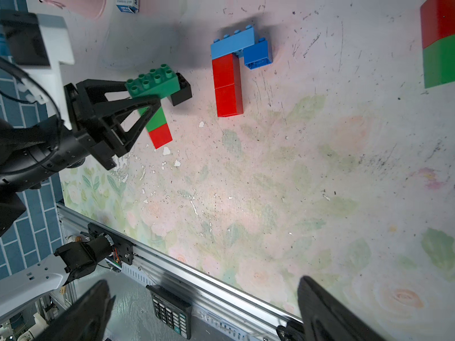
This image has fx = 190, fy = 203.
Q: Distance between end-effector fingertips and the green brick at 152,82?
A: Looks like 22.6 centimetres.
